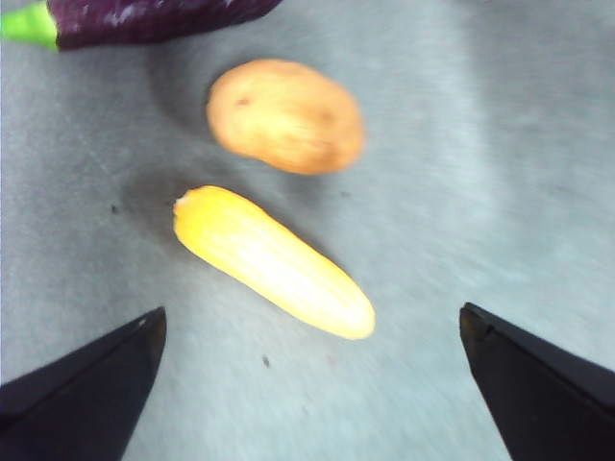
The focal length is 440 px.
If the potato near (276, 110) tows the eggplant behind it, which way is the pair heading in the image, right or left?
right
If something is placed just right of the potato in the picture, is it on the side of the potato that faces the eggplant?
no
